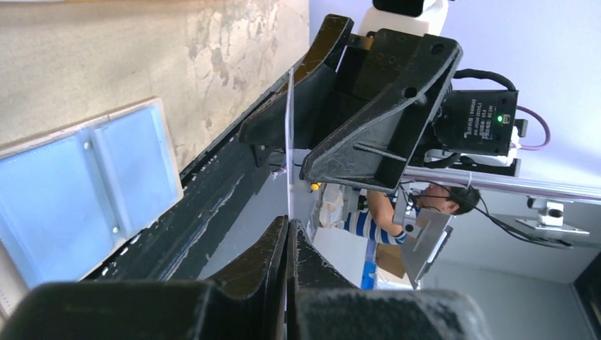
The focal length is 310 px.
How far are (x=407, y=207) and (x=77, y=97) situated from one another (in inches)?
33.11

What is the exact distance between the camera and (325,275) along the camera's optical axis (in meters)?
0.079

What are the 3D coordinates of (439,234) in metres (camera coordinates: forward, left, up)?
(0.719, -0.317, -0.146)

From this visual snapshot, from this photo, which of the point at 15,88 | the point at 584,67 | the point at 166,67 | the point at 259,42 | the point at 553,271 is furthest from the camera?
the point at 553,271

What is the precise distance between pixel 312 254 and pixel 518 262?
12.011 feet

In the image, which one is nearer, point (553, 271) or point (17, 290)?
point (17, 290)

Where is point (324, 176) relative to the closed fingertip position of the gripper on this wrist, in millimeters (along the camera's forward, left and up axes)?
(14, -18, 23)

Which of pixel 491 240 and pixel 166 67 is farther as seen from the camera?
pixel 491 240

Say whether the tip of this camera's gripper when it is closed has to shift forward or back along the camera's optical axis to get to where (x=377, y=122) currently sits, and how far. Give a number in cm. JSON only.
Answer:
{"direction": "forward", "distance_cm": 3.5}

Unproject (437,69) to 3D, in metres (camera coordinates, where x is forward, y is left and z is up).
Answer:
(0.177, -0.078, 0.060)

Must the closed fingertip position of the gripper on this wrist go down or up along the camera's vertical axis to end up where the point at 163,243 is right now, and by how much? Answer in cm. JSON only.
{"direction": "down", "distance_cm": 4.5}

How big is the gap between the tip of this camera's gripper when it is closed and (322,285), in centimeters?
7.7

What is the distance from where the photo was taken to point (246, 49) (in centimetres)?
41.7

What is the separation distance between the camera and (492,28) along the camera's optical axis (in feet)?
2.008

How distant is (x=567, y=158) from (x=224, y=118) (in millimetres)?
756

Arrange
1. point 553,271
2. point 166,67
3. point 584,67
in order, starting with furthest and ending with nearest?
point 553,271
point 584,67
point 166,67

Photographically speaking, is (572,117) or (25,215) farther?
(572,117)

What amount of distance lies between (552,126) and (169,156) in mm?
773

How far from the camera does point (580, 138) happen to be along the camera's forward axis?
65.5cm

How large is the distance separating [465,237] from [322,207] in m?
2.542

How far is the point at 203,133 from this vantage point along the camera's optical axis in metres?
0.346

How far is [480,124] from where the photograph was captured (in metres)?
0.240

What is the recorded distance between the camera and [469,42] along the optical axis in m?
0.636

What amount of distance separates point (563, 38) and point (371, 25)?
59.3 cm

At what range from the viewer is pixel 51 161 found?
18.5cm

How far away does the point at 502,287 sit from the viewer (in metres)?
2.950

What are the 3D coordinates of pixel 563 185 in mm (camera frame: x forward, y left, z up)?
(702, -603, -29)
